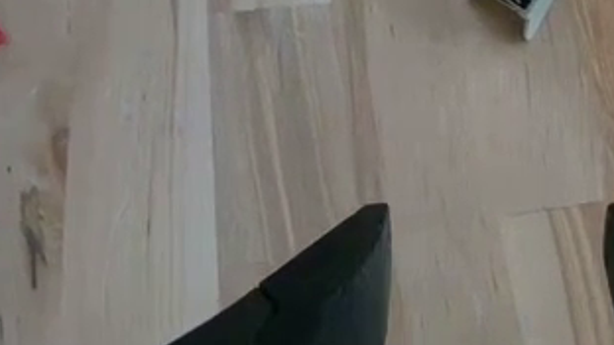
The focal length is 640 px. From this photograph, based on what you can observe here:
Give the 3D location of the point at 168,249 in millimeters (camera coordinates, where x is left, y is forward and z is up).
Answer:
(40, 208, -23)

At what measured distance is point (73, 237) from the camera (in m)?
0.21

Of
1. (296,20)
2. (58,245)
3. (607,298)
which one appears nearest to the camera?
(607,298)

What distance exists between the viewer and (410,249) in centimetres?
20.2

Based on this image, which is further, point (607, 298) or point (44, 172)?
point (44, 172)

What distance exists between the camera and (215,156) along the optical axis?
0.22m

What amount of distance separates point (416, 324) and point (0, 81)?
15.6cm

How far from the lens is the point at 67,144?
0.22 metres

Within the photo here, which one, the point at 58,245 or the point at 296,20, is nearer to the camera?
the point at 58,245

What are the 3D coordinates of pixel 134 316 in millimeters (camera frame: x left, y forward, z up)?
(48, 203, -41)

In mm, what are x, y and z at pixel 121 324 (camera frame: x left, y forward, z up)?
(51, 202, -43)

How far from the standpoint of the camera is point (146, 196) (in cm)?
21.5

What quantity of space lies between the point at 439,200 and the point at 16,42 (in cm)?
15.2

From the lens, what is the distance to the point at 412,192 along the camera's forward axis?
208mm

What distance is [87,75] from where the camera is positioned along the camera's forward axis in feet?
0.76

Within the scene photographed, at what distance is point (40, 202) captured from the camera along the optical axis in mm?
217

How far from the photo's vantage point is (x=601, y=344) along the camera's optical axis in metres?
0.19

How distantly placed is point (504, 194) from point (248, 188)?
8.3cm

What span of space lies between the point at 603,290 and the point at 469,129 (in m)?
0.07

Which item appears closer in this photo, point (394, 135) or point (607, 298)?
point (607, 298)

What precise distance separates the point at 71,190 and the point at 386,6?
0.12 metres

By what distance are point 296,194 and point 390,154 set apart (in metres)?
0.03

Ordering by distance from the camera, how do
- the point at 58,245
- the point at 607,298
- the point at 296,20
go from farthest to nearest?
the point at 296,20 → the point at 58,245 → the point at 607,298
